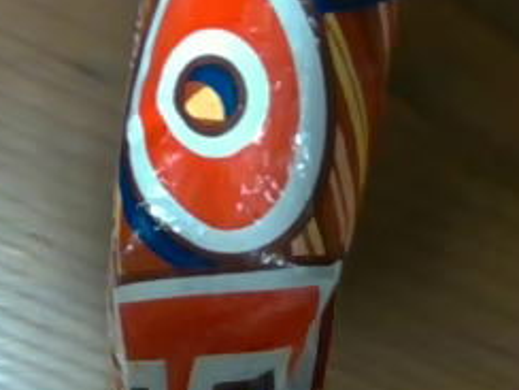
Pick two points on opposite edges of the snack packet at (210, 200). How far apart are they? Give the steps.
True size ≈ 2.7 cm
Opposite edges: (115, 195), (357, 209)
Apparent size = √((357 - 115)² + (209 - 195)²) = 242 px
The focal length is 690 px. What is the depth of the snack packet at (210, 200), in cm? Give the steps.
Depth = focal length · true size / apparent size = 690 · 2.7 / 242 = 7.7 cm
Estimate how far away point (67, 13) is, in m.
0.122
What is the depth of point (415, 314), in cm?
13.1
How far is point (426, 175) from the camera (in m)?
0.128
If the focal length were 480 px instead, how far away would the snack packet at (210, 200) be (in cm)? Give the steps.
Depth = focal length · true size / apparent size = 480 · 2.7 / 242 = 5.4 cm
